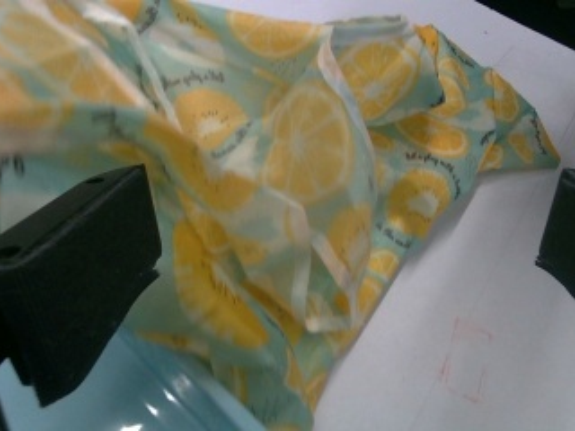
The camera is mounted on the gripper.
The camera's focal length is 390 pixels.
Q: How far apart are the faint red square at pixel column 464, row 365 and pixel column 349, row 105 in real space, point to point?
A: 16.4 centimetres
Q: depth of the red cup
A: Red cup not found
